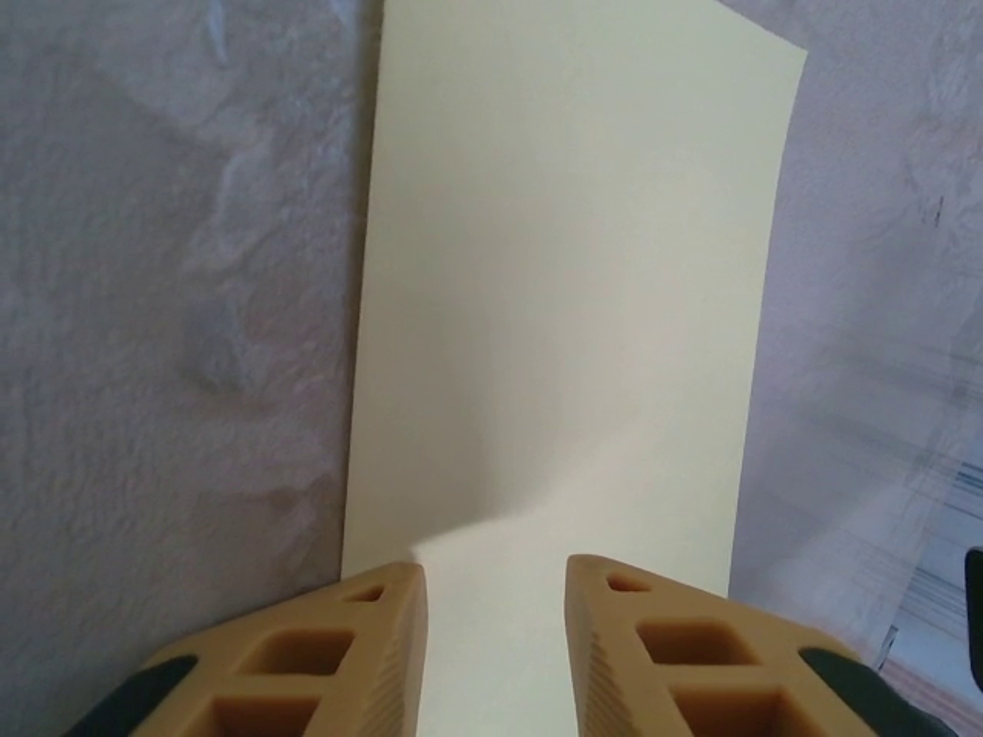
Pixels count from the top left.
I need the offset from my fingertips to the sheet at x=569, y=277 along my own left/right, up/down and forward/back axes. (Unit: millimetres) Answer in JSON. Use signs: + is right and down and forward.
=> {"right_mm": 12, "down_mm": -43, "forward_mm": 21}
